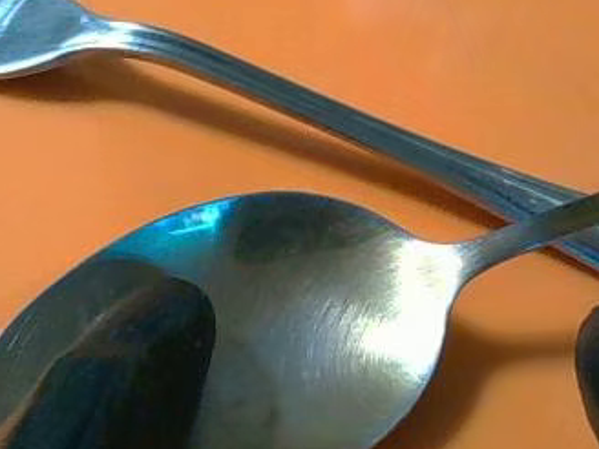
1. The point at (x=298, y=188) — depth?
0.135 m.
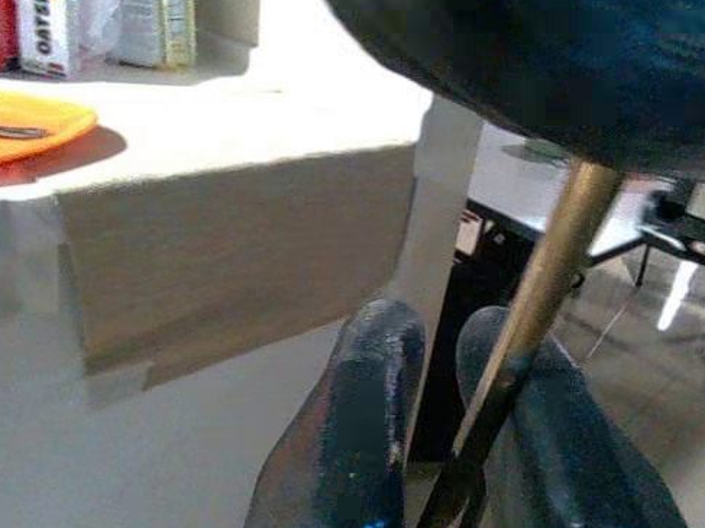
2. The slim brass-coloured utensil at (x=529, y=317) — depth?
0.067 m.
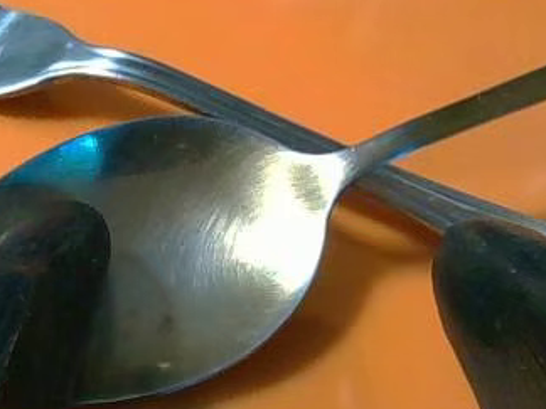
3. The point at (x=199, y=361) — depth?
0.102 m.
